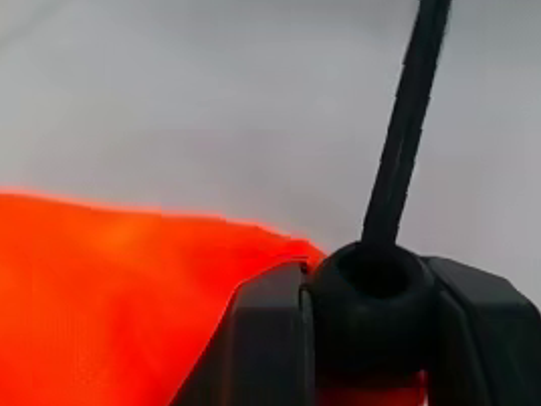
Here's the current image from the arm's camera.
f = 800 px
The point at (392, 396) has a depth from the camera of 0.09 m.
Of the point at (27, 15) and the point at (346, 332), nearest the camera position is the point at (346, 332).
Going straight from the point at (346, 332) to the point at (27, 15) covers 0.24 m.
The point at (289, 346) sits 0.07 m from the camera.
From the viewpoint of this photo, the point at (430, 301) is 0.09 m away.
